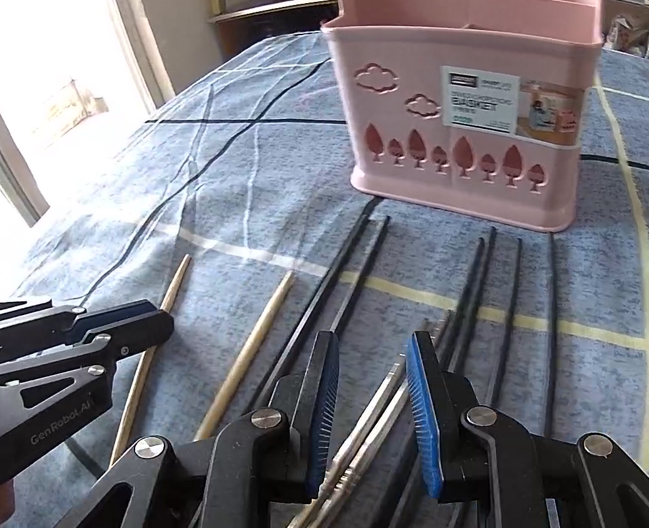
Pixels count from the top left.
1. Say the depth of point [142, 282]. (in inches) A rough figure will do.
approx. 9 inches
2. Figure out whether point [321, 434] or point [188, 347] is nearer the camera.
point [321, 434]
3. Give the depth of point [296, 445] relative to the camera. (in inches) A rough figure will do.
approx. 3 inches
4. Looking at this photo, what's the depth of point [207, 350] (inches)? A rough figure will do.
approx. 7 inches
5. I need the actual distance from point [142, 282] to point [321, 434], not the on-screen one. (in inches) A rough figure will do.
approx. 8 inches
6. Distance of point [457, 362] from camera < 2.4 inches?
no
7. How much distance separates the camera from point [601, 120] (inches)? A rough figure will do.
approx. 10 inches
